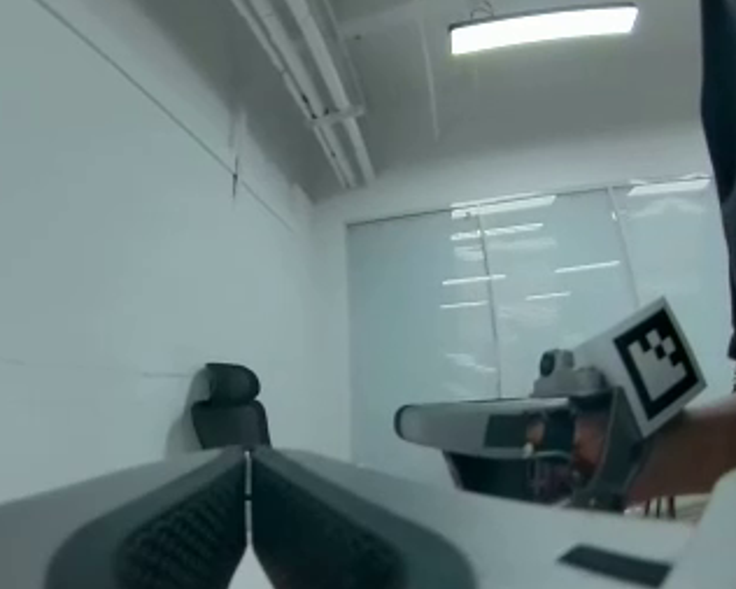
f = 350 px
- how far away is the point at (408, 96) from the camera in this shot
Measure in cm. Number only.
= 303
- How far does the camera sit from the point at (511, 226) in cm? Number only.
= 269
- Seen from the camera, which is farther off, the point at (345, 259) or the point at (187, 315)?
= point at (345, 259)
